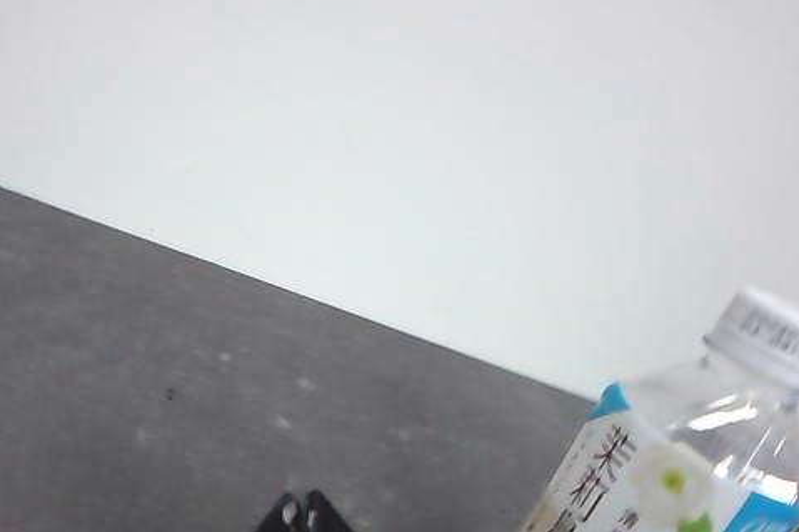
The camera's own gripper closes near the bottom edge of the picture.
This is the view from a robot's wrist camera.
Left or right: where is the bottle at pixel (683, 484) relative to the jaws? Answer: right
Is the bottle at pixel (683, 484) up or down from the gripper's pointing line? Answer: down
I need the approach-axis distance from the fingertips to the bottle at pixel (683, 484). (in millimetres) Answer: about 73 mm
